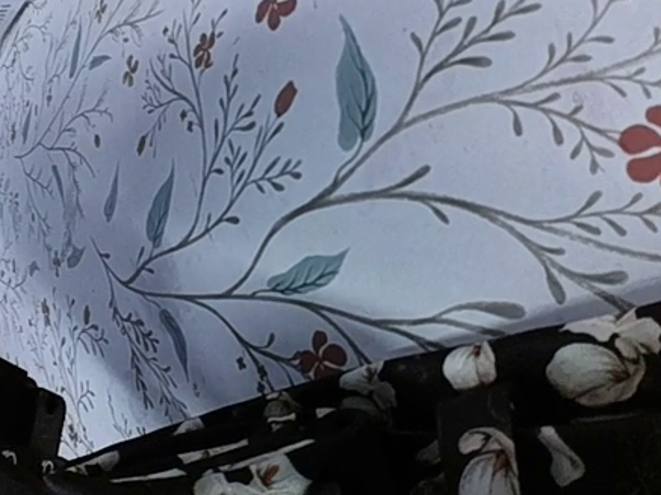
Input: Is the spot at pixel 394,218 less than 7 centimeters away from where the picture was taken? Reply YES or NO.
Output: NO.
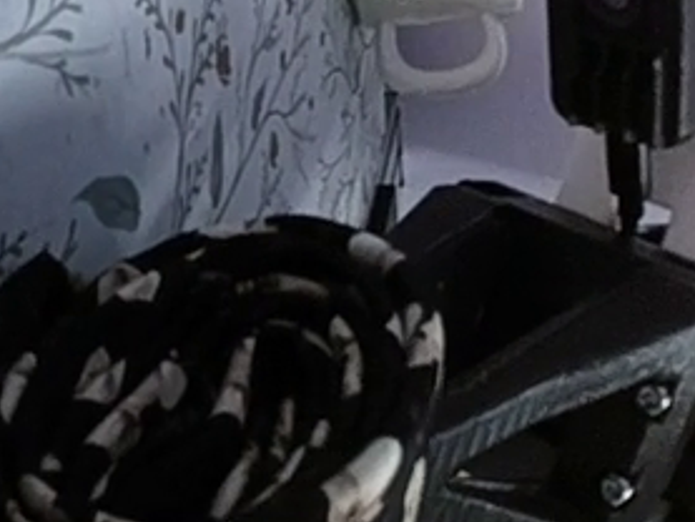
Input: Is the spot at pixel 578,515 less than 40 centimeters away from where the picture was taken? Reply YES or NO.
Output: YES.
